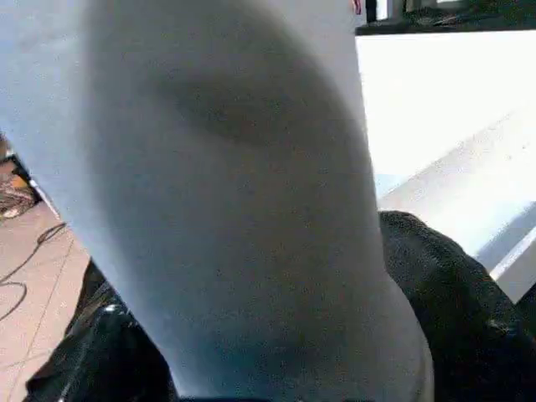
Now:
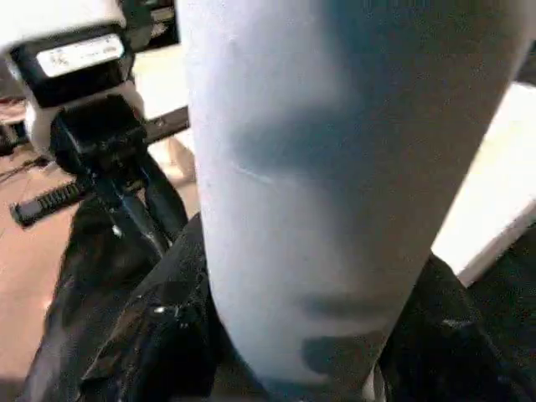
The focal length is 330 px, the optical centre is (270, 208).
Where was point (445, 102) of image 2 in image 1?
moved
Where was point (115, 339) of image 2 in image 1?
on the gripper
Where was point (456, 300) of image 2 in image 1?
on the gripper
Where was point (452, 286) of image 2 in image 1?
on the gripper
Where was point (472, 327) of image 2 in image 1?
on the gripper
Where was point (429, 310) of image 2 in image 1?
on the gripper
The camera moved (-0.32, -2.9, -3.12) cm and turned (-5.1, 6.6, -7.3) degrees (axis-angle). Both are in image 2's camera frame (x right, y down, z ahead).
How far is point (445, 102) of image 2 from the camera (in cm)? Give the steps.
Same point in image 1: it moved, so can't triangulate
Depth by eye ≈ 4.0 cm
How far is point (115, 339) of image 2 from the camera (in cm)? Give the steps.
Same point in image 1: it moves with the camera, so can't triangulate
Depth by eye ≈ 6.0 cm
